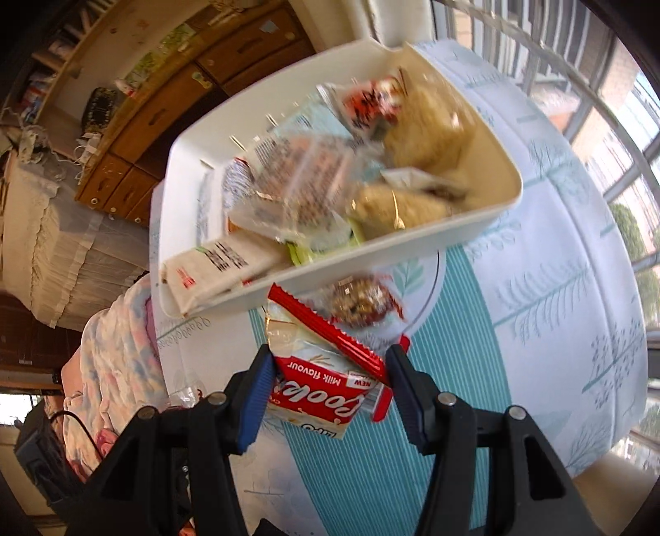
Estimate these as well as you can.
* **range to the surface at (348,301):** 0.20 metres
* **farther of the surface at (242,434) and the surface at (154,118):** The surface at (154,118)
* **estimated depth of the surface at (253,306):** 0.24 metres
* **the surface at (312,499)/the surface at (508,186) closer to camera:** The surface at (508,186)
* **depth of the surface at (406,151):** 0.19 metres
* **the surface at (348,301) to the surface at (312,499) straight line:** 0.23 metres
